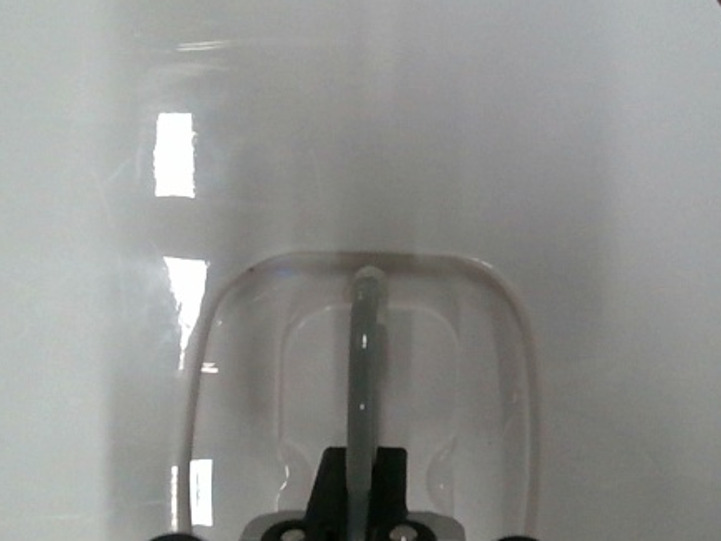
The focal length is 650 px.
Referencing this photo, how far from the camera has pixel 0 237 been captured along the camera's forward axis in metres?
0.169

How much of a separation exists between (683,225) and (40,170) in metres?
0.182

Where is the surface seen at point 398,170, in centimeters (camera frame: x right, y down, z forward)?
(1.1, -2.8, 18.1)

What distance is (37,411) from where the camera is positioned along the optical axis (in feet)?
0.572

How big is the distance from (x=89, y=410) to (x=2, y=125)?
77 millimetres

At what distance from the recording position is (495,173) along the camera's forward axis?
18.4 centimetres

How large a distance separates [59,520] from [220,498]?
0.041 m

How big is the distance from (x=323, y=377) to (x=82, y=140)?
0.299 feet

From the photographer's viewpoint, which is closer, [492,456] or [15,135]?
[15,135]

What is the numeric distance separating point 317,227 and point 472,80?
0.060 meters

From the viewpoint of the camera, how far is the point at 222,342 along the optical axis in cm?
18.3

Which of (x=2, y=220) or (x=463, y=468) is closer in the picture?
(x=2, y=220)

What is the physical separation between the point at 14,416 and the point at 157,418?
0.114ft

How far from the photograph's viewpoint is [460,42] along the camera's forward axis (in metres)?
0.178

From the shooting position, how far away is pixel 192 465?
185 millimetres

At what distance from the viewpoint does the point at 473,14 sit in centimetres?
17.7

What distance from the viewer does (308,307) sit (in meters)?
0.184

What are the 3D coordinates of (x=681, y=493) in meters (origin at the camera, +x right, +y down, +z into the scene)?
(0.099, 0.069, 0.195)

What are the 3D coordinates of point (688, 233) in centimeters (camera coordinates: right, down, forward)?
(10.0, -1.1, 19.0)

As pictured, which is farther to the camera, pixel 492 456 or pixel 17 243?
pixel 492 456

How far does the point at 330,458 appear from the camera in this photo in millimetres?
156
